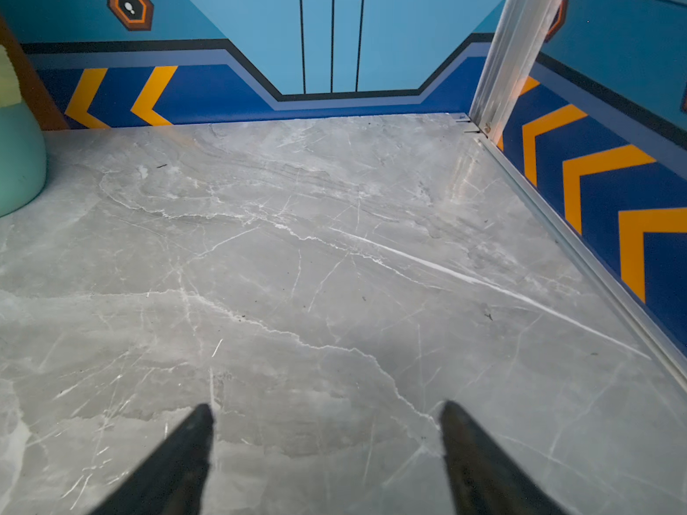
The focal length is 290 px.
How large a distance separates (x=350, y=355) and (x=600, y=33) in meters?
0.381

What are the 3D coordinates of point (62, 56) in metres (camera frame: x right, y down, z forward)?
(-0.334, -0.223, 0.324)

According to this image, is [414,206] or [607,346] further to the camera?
[414,206]

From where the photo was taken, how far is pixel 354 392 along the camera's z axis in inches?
6.99

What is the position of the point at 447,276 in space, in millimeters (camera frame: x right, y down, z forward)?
(80, 13, 236)

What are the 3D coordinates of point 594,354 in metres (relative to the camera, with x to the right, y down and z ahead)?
(0.162, 0.058, 0.203)

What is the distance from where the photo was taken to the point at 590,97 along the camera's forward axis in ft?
1.046

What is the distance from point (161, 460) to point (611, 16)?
1.486ft

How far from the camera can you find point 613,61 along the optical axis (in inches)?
11.61

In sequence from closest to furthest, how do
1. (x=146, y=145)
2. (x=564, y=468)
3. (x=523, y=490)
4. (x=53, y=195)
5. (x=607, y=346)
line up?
1. (x=523, y=490)
2. (x=564, y=468)
3. (x=607, y=346)
4. (x=53, y=195)
5. (x=146, y=145)

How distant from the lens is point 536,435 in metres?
0.171

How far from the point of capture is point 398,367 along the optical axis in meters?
0.189

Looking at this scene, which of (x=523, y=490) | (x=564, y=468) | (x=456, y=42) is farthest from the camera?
(x=456, y=42)

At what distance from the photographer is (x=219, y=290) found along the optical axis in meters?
0.215

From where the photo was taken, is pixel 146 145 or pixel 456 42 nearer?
pixel 146 145

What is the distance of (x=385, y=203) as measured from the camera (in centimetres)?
28.6

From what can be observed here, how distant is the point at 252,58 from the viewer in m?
0.363

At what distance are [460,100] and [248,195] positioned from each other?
0.355 metres

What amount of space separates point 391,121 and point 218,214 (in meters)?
0.256

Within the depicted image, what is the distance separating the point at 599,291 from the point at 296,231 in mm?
239

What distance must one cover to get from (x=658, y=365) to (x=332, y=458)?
8.37 inches

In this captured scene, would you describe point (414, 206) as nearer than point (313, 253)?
No

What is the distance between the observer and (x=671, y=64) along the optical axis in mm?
253
